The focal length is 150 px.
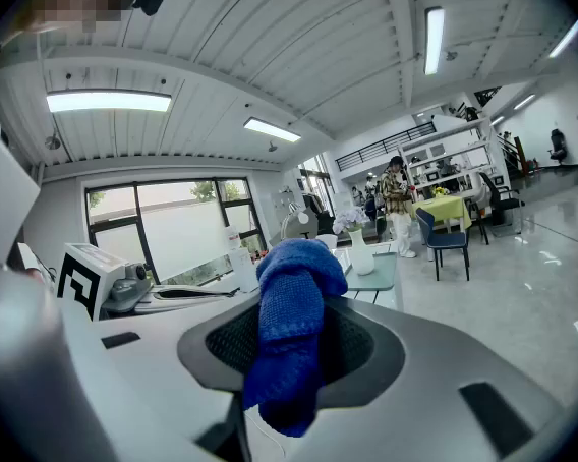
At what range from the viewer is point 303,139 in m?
3.25

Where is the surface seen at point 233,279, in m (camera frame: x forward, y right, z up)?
(2.973, -1.120, -0.981)

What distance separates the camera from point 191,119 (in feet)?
5.42

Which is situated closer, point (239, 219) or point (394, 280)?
point (394, 280)

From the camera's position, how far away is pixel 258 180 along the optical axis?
3.88 m

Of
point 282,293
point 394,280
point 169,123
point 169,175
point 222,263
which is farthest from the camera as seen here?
point 222,263

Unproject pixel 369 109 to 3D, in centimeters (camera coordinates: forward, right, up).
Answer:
(243.7, 168.2, 254.0)

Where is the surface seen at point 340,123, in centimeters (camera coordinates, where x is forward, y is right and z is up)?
(289.4, 114.2, 240.9)

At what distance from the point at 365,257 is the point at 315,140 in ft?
12.00

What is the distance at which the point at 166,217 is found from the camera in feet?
8.00

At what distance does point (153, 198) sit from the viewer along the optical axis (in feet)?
7.46

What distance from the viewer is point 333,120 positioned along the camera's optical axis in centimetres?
273.4

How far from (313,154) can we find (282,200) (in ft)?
4.98

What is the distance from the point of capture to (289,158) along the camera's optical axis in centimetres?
416.4

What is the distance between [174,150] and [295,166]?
10.016 feet

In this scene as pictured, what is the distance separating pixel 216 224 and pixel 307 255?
348.1 cm

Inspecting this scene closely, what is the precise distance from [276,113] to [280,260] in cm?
280.3

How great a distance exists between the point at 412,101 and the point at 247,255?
4.69 meters

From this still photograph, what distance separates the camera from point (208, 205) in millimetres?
3085

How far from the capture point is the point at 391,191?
74.14 inches

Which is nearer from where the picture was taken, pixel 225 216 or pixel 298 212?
pixel 298 212

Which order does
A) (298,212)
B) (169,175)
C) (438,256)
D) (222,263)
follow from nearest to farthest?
(298,212) → (438,256) → (169,175) → (222,263)

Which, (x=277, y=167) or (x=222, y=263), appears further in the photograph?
(x=277, y=167)
